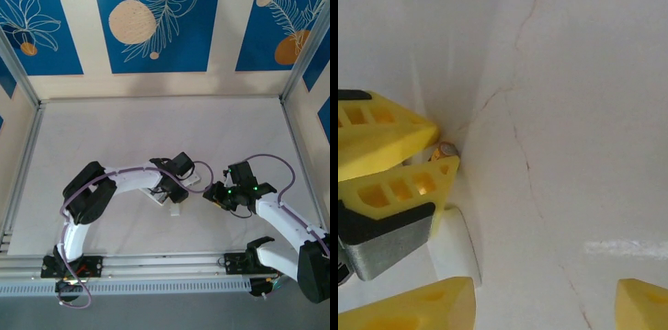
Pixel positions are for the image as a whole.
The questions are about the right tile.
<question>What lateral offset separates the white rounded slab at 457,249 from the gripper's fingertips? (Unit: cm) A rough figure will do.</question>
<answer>Left by 5 cm.</answer>
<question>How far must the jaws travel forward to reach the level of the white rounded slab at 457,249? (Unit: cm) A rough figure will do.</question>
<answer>Roughly 9 cm.</answer>
